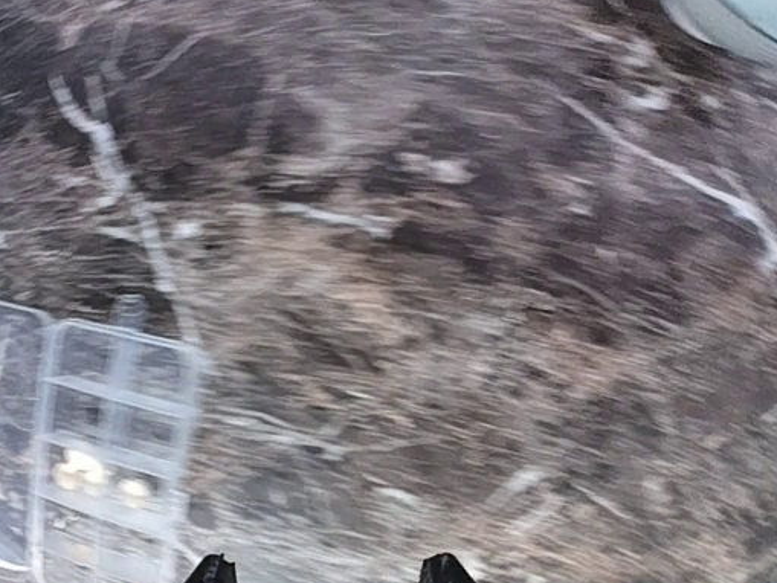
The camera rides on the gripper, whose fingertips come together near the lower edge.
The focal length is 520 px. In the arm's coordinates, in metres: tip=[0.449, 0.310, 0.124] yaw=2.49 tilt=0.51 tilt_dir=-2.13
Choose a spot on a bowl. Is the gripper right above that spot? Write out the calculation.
Bowl: pixel (728, 8)
Going straight down, the gripper lands at: (343, 463)
Error right in the picture ≈ 0.156 m
Error up in the picture ≈ 0.172 m
Picture right, in the arm's axes = (cos(yaw), sin(yaw)) = (cos(2.49), sin(2.49)) = (-0.795, 0.606)
Picture up, in the arm's axes = (-sin(yaw), cos(yaw)) = (-0.606, -0.795)
Move = error right · picture right + error up · picture up = 0.156 · (-0.795, 0.606) + 0.172 · (-0.606, -0.795) = (-0.228, -0.042) m
Target = tip + move = (0.449, 0.310) + (-0.228, -0.042) = (0.221, 0.268) m
Distance to move = √((-0.228)² + (-0.042)²) = 0.232 m
Lined up (within 0.02 m)? 0.232 ≥ 0.02, so no
